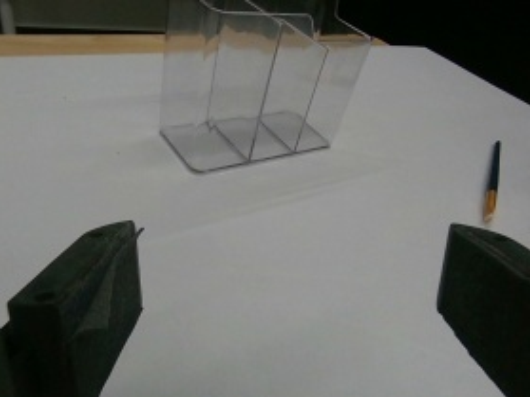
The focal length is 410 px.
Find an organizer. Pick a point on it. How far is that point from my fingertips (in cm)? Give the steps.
Where the fingertips would meet: at (286, 252), depth ≈ 11.2 cm
Organizer: at (266, 56), depth ≈ 23.3 cm
Ahead = object depth - fingertip depth = 23.3 - 11.2 = 12.1 cm
Right of the fingertips ≈ 0.0 cm
Down from the fingertips ≈ -10.4 cm
Total distance = √(ahead² + right² + down²) = √(12.1² + 0.0² + (-10.4)²) = 16.0 cm
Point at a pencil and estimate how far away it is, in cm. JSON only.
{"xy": [491, 198], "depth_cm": 31.3}
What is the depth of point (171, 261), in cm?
20.8
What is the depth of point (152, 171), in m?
0.260
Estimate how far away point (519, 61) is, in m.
0.850
